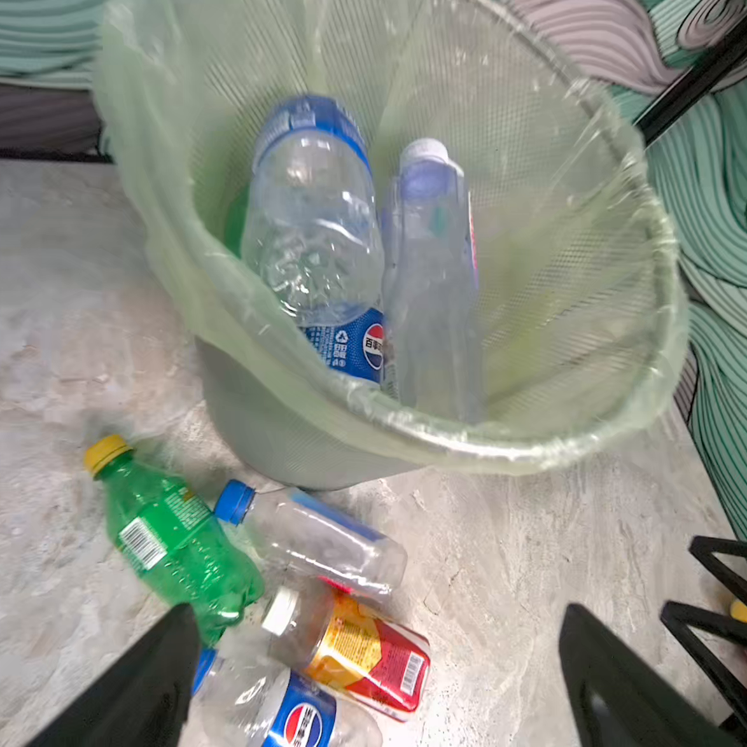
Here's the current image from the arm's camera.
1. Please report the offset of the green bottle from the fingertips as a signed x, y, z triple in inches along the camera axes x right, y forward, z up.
-5.8, 8.0, -1.9
